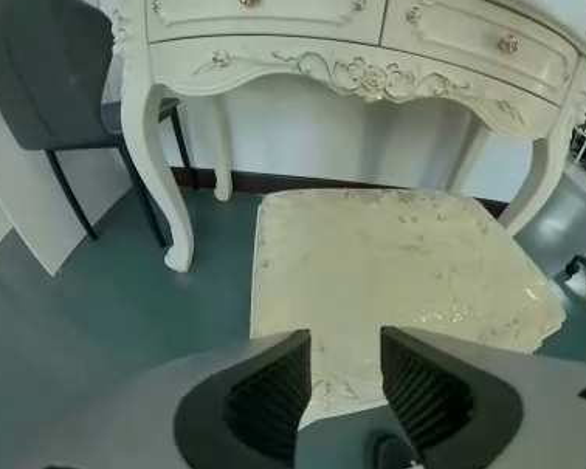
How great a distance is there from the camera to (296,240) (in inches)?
9.36

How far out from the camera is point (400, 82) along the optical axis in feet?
0.996

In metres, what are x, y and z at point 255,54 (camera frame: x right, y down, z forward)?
(-0.069, -0.274, 0.309)

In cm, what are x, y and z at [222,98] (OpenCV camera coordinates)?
(-25.1, -45.1, 72.0)

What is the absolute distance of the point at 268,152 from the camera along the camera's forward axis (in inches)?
34.55

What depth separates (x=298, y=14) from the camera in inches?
10.42

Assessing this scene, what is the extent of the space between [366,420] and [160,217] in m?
0.901

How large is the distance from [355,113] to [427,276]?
0.703 m

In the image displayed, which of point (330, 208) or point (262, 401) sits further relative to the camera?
point (330, 208)

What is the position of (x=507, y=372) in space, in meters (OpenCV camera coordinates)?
(0.056, 0.040, 0.043)

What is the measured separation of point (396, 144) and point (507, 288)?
0.732 m

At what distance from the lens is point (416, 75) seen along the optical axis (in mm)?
289

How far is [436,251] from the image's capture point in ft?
0.744

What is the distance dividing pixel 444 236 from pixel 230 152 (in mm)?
849

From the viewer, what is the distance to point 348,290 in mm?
201

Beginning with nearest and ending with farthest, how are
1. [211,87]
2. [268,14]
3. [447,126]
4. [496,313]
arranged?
[496,313] → [268,14] → [211,87] → [447,126]

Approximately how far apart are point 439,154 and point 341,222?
787mm

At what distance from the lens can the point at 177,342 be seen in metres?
0.567

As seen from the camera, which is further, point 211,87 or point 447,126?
point 447,126

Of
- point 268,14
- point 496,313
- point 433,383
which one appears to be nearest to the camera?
point 433,383

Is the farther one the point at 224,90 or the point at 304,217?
the point at 224,90

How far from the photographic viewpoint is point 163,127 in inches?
32.27

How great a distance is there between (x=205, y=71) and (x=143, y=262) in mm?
640
